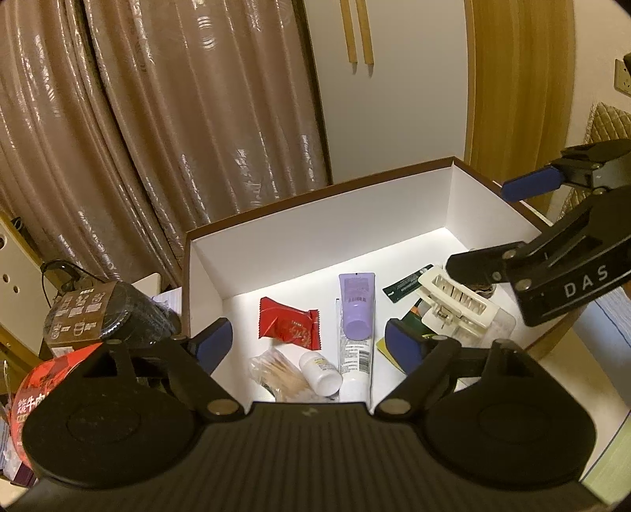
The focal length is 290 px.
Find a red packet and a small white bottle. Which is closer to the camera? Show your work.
Red packet: pixel (288, 325), depth ≈ 29.6 cm
Small white bottle: pixel (320, 372), depth ≈ 24.3 cm
Depths: 24.3 < 29.6
Answer: small white bottle
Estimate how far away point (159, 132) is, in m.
1.015
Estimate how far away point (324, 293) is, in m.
0.358
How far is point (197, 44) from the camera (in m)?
0.849
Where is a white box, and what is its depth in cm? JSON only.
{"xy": [252, 252], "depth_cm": 33.6}
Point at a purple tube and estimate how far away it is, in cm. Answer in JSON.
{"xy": [357, 311], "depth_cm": 28.1}
